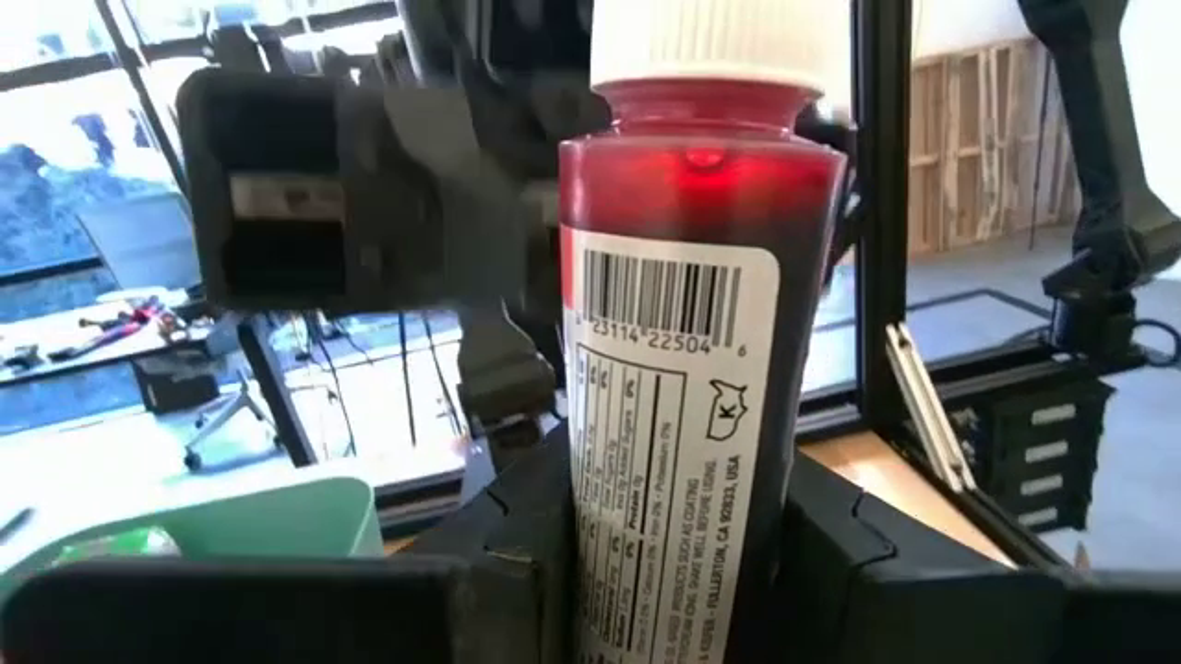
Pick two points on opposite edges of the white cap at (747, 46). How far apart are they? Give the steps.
Actual size ≈ 2.9 cm
Edges: (593, 46), (849, 46)
Size in pixels = 849 − 593 = 256 px
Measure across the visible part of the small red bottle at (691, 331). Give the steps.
Actual size ≈ 2.8 cm
Edges: (566, 329), (810, 333)
Size in pixels = √((810 − 566)² + (333 − 329)²) = 244 px
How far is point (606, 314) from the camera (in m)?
0.07
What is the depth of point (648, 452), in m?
0.07
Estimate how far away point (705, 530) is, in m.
0.07
